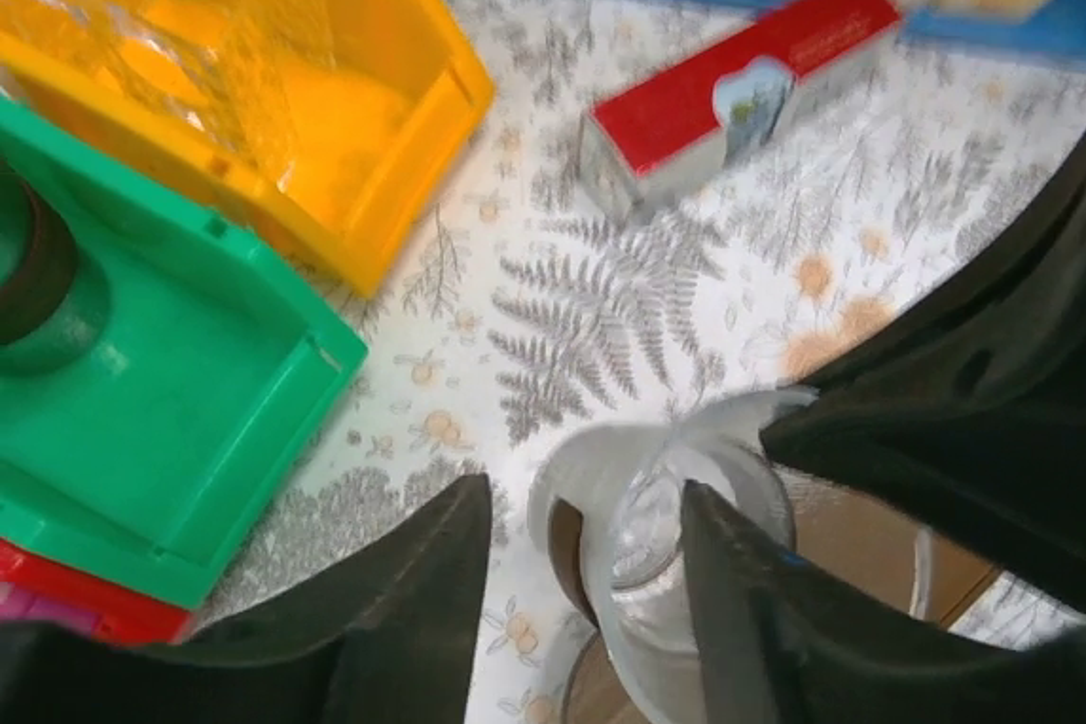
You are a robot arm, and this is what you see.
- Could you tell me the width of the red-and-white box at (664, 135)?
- 5.6cm.
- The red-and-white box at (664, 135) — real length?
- 19.1cm.
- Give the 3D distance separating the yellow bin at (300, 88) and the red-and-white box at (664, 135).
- 17.6cm.
